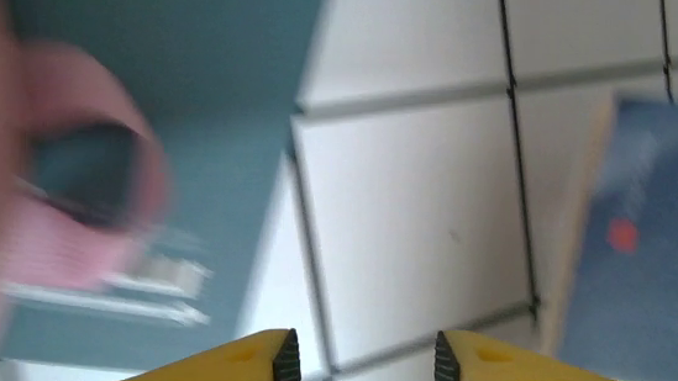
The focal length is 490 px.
Q: If someone slid the pink strap at column 83, row 165 farther out on the gripper's same side, would it move right or left as seen by the camera?
A: Left
Q: Right or left: which direction should I push the teal book at column 152, row 86 to close its gap with the photo's centre line?
A: Right
Q: After mirroring the image top-to-bottom, is the teal book at column 152, row 86 on the right or left side?
A: Left
